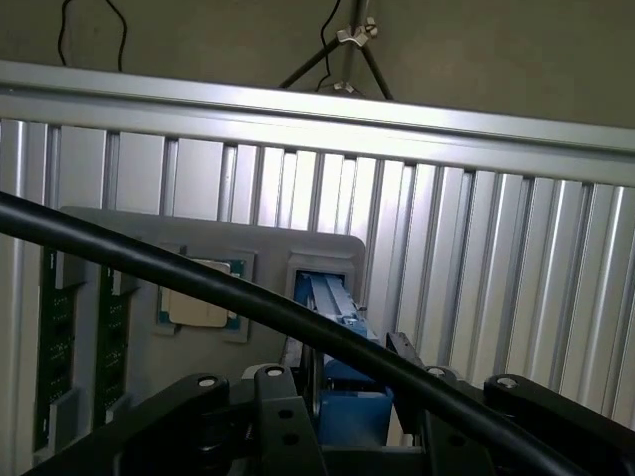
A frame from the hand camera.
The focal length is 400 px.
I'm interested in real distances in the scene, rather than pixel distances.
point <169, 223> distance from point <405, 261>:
16 centimeters
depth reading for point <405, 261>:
26 centimeters
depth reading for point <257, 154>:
26 centimeters
